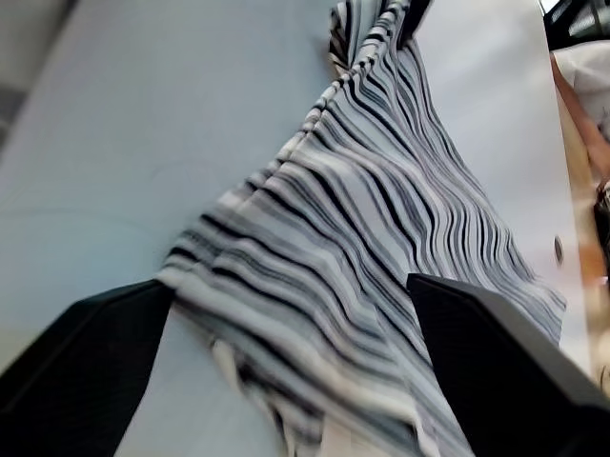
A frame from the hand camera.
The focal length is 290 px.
Of the point at column 414, row 244 and the point at column 13, row 75, which sits deeper in the scene?
Answer: the point at column 414, row 244
What is the distance between the camera and the point at column 186, row 306? (in cm)
Answer: ~10.7 cm
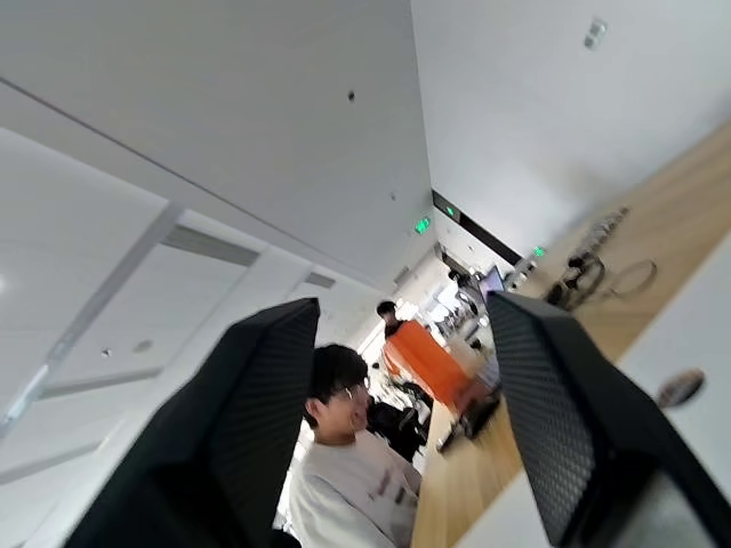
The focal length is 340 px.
Of the point at column 233, row 489 and the point at column 119, row 71, which sits deeper in the scene?
Answer: the point at column 119, row 71
What is the distance between the camera and the point at column 106, row 140? (in cm)
Answer: ~103.1 cm
